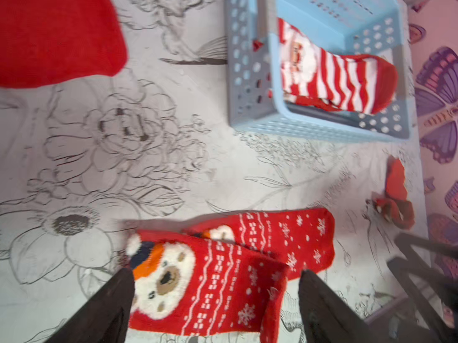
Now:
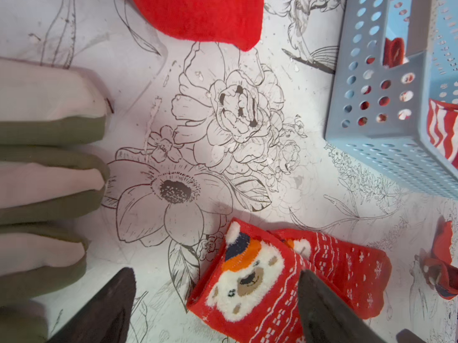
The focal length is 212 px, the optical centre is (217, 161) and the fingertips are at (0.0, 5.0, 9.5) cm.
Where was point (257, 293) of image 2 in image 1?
[179, 287]
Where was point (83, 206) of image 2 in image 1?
out of view
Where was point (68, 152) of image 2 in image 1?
out of view
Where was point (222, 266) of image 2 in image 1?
[133, 275]
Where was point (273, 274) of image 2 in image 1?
[187, 268]
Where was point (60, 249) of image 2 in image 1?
out of view
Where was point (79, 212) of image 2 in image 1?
out of view
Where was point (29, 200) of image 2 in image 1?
out of view
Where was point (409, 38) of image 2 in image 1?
[260, 22]
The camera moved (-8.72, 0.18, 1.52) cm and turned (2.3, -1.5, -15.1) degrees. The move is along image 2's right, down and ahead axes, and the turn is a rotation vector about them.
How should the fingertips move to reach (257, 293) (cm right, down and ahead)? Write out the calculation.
In image 1: (179, 287)
Lens distortion: small
Without the rotation = (179, 287) rotated by (-2.3, 1.5, 15.1) degrees = (151, 284)
Disparity in x = 151 - 257 = -106 px
Pixels from centre = 151 - 217 = -66 px
Depth = (focal length * move right - pixels from centre * move ahead) / disparity = (212 * (-8.72) - (-66) * 1.52) / (-106) = (-1848.64 - (-100.32)) / (-106) = -1748.32 / (-106) = 16.5 cm
Right of the camera ~ 3.2 cm
Down from the camera ~ 9.7 cm
From the fingertips = (right, down, depth) - fingertips = (3.2, 9.7, 16.5) - (0.0, 5.0, 9.5) = (3.2, 4.7, 7.0) cm
Would the fingertips close on that exact spot? no
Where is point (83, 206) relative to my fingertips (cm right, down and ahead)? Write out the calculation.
In image 1: out of view, so can't triangulate
Estimated depth ~ 10.9 cm
Right of the camera = (x - centre x) * depth / focal length = (83 - 217) * 10.9 / 212 = -6.9 cm
Down from the camera = (y - centre y) * depth / focal length = (206 - 161) * 10.9 / 212 = 2.3 cm
From the fingertips = (right, down, depth) - fingertips = (-6.9, 2.3, 10.9) - (0.0, 5.0, 9.5) = (-6.9, -2.7, 1.4) cm
Would the fingertips close on that exact spot? no
